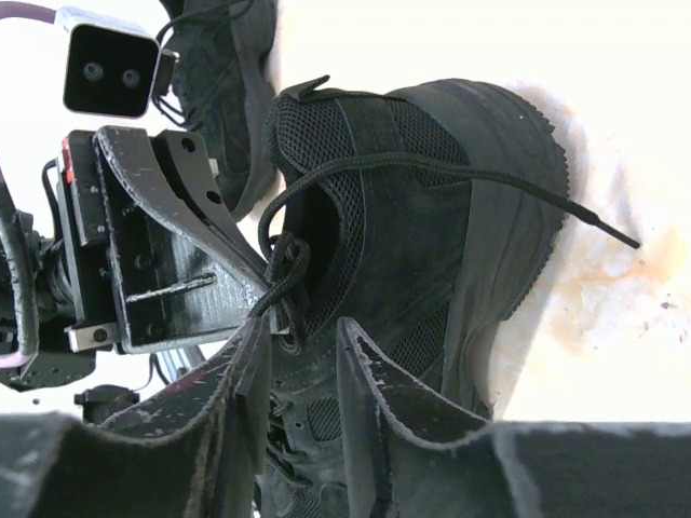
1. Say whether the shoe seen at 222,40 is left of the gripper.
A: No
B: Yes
B
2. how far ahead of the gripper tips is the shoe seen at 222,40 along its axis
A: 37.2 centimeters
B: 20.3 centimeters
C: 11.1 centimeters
A
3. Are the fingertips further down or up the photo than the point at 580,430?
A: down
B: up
B
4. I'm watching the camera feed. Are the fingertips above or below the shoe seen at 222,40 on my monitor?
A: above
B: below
B
